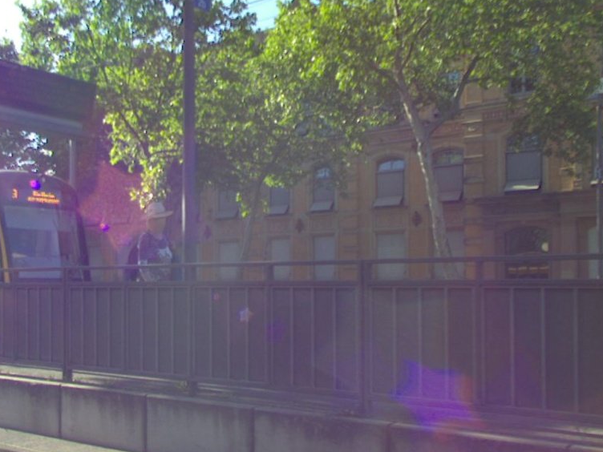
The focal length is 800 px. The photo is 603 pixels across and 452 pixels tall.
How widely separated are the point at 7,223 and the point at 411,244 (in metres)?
31.7

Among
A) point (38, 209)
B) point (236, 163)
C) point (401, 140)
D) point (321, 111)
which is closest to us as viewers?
point (38, 209)

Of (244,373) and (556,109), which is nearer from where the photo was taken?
(244,373)

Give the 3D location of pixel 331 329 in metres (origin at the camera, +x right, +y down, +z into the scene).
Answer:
(0.18, 0.65, 5.20)

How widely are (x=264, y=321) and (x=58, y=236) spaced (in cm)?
1076

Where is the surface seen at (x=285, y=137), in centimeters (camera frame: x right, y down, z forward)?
(-81, -373, 3526)

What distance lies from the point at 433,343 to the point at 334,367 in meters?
0.67

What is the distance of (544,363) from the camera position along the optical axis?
14.6 feet

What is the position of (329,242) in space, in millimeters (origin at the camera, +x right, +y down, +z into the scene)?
(1502, 921, 46460)

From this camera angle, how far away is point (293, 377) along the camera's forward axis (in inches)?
209

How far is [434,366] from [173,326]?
203cm

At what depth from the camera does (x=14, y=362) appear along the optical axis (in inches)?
273

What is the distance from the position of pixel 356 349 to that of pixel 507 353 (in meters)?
0.91

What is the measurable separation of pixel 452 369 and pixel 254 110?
60.2ft

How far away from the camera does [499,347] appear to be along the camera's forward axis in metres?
4.61

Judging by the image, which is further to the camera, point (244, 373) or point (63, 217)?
point (63, 217)

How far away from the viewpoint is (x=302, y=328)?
533 cm

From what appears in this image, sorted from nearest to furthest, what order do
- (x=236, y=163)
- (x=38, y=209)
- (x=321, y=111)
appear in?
(x=38, y=209)
(x=236, y=163)
(x=321, y=111)

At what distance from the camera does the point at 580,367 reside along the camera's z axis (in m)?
4.42

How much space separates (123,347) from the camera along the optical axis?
6.21 meters

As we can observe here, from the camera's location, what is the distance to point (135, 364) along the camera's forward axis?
6.15m

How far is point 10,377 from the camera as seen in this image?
7.33 metres

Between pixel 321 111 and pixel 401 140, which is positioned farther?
pixel 401 140
